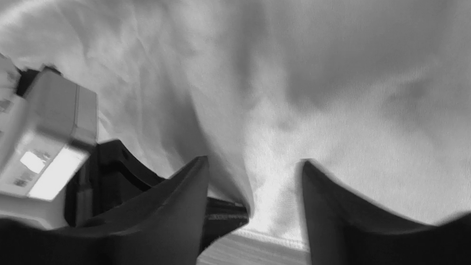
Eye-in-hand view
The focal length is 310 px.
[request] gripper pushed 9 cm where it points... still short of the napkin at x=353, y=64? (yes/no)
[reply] no
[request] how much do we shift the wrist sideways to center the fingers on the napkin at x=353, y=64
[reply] 5 cm right
